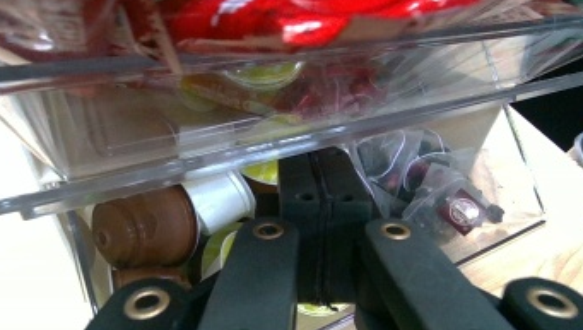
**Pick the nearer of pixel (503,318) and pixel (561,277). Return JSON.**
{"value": "pixel (503,318)"}

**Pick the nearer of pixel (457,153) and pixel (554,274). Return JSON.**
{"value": "pixel (457,153)"}

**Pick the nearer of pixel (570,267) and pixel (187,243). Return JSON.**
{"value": "pixel (187,243)"}

